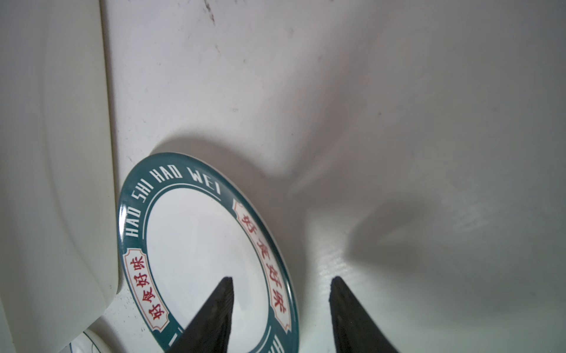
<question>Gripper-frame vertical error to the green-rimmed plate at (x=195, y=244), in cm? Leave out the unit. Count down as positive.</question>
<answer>2.7</answer>
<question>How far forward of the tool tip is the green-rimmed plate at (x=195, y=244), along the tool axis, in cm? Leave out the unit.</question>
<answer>5.3</answer>
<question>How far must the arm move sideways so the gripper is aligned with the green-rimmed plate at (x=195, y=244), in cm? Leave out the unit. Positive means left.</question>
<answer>6.5</answer>
